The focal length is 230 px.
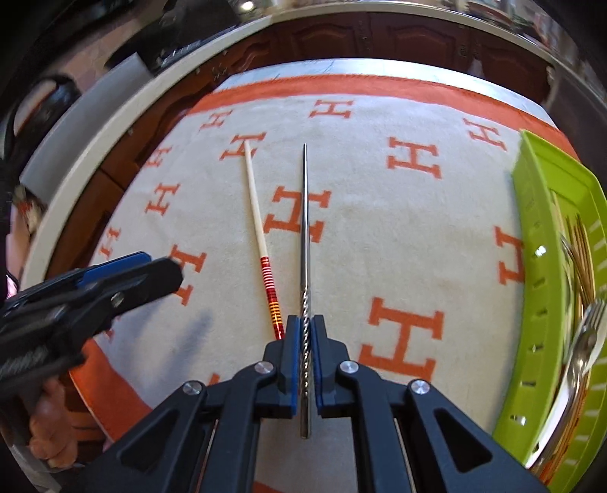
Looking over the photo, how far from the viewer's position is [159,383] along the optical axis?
0.139 m

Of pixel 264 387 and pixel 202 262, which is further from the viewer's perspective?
pixel 202 262

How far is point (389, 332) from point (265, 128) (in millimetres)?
237

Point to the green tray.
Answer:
(532, 265)

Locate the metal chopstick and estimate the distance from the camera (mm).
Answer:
[305,227], 159 mm

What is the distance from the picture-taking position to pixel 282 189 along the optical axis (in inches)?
7.19

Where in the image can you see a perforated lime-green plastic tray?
(532,303)

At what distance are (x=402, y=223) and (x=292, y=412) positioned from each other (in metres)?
0.131

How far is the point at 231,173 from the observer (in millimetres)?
209

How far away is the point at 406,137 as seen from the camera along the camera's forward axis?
0.178m

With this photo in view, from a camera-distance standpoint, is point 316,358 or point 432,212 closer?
point 316,358

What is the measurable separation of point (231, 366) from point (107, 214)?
39.3 cm

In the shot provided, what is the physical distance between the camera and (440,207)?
0.471 ft

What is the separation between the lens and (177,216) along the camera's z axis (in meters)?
0.205

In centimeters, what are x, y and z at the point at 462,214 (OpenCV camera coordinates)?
(11.5, -3.4, 13.7)

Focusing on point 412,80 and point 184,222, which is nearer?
point 184,222

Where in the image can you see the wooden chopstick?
(257, 227)

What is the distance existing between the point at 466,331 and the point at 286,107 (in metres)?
0.294

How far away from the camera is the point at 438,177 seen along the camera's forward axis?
154 mm

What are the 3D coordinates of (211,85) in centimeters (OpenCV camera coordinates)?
(-23.9, -45.2, 43.5)

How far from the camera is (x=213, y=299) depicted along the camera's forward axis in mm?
157
